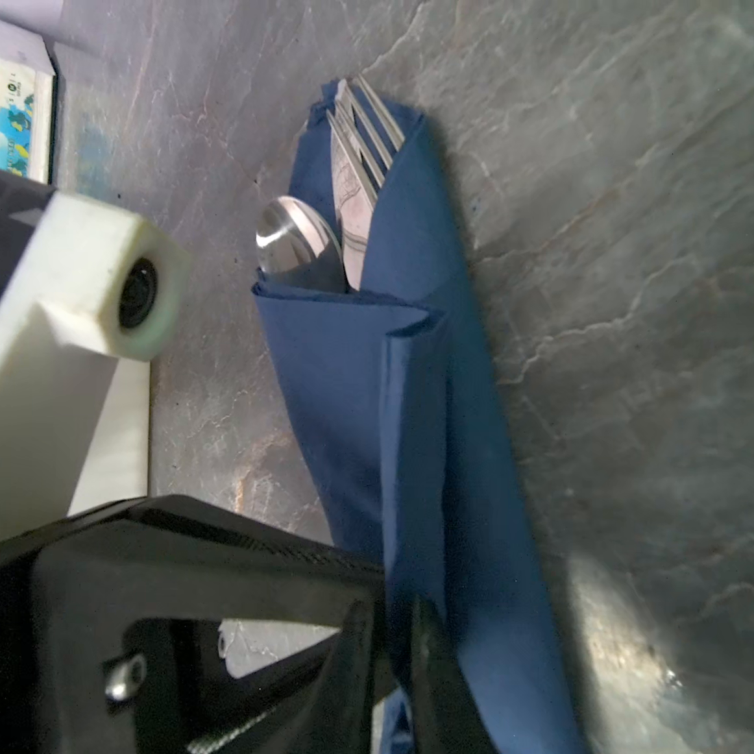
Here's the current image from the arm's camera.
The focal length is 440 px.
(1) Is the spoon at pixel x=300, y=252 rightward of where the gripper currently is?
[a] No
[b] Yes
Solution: a
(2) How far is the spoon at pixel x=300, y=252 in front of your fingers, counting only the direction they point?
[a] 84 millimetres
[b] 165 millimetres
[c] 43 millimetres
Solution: a
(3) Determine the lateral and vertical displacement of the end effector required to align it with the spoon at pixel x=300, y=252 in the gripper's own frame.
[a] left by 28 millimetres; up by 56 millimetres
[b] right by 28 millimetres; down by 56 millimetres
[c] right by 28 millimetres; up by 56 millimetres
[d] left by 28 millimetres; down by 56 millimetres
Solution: a
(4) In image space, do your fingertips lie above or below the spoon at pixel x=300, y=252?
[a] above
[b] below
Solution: b
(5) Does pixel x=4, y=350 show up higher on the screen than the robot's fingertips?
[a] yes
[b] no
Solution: a
